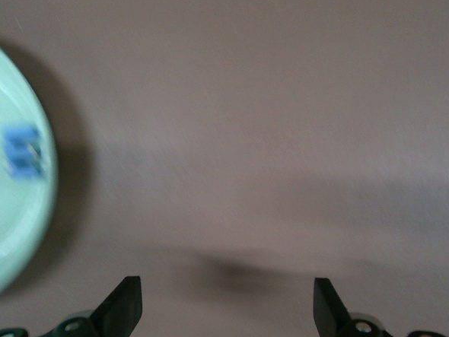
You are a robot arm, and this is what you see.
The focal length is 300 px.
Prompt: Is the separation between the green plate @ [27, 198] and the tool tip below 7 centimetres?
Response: No.

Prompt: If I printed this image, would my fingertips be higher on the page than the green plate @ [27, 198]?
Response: No.

